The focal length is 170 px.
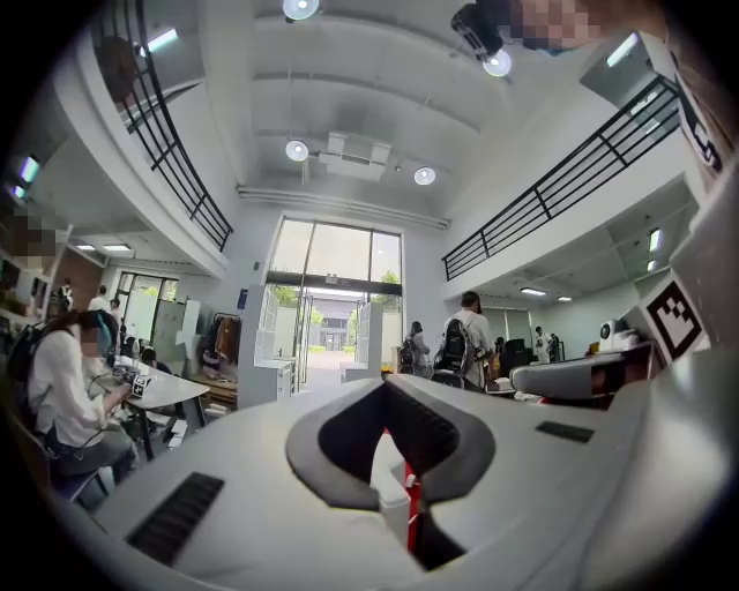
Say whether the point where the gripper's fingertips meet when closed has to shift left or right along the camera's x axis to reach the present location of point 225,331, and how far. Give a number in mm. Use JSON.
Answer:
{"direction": "left", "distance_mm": 2524}

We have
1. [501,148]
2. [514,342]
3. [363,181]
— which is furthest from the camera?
[363,181]

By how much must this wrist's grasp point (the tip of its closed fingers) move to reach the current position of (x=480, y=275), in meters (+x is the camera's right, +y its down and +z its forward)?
(2.030, -0.378, 3.042)

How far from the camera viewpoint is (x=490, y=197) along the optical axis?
9.658ft

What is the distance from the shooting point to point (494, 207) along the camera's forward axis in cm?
284.1

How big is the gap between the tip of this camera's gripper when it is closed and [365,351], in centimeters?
276.7

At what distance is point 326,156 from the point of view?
281.8 centimetres

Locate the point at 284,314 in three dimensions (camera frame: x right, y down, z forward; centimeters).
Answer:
(-187.0, 46.0, 322.7)

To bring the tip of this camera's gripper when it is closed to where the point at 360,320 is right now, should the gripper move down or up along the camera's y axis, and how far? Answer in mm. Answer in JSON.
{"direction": "down", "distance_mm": 482}

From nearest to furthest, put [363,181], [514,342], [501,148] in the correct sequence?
[514,342]
[501,148]
[363,181]

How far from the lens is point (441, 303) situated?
13.149 feet

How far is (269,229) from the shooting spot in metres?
3.289

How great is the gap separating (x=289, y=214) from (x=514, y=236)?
4665 millimetres

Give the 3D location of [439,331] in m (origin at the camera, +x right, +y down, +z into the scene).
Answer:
(1.400, 0.920, 3.795)

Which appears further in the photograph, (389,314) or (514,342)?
(389,314)

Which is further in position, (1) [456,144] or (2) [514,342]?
(1) [456,144]

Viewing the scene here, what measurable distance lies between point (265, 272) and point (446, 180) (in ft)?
15.356

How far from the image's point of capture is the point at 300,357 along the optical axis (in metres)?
3.156

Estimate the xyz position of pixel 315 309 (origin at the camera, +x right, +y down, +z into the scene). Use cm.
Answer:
(-135.6, 40.0, 366.3)

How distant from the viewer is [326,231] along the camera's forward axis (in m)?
3.979

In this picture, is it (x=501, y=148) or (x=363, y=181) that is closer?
(x=501, y=148)

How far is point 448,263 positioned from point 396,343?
2.345 m

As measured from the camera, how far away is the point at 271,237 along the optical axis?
3.270 metres

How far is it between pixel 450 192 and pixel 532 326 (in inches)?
180.98

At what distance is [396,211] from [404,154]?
134.4 centimetres

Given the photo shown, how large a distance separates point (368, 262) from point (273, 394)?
3.211 m

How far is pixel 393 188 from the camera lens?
13.539 feet
